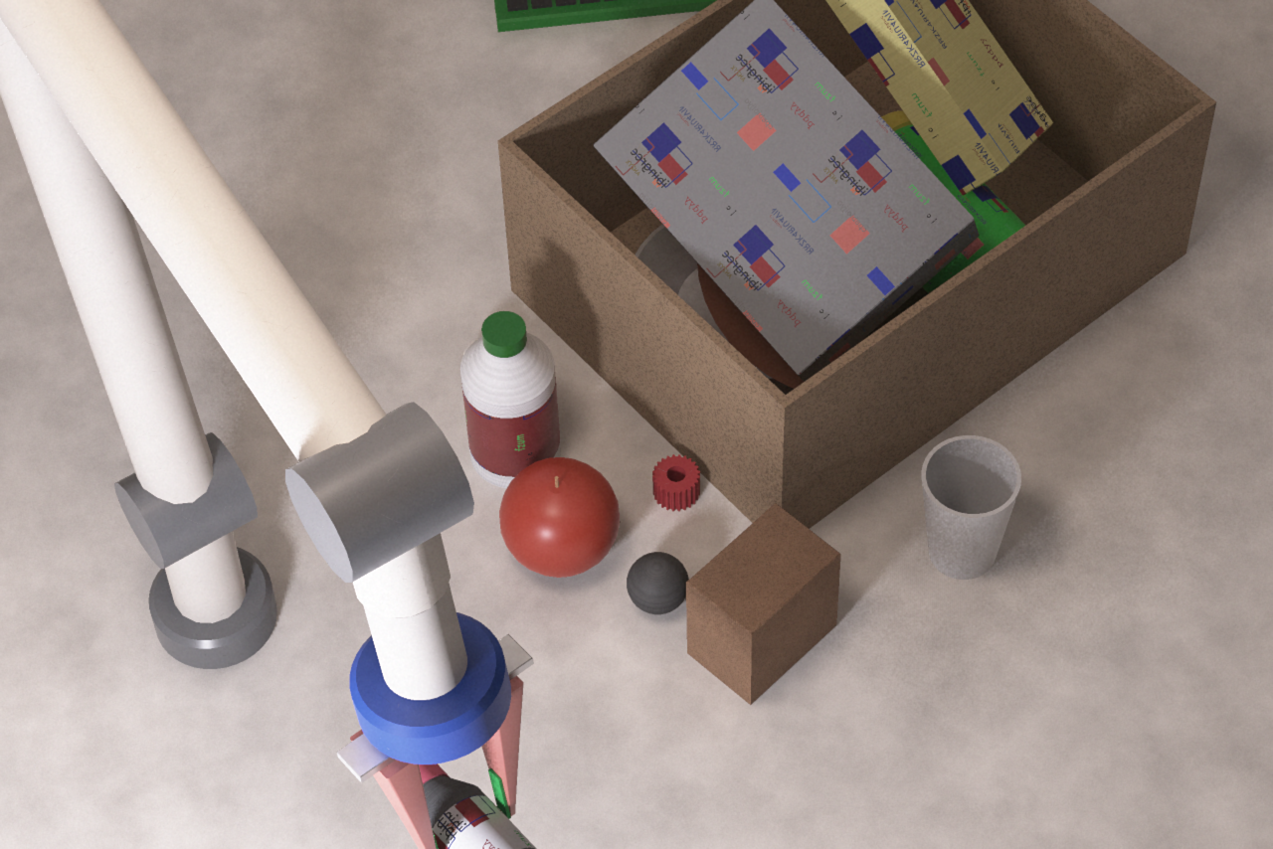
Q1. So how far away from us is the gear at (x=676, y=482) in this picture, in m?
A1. That's 2.13 metres.

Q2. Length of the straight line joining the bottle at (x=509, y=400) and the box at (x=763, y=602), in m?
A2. About 0.23 metres apart.

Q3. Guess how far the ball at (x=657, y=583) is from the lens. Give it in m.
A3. I'd estimate 2.06 metres.

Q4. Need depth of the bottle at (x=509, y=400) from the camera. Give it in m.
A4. Estimated at 2.07 metres.

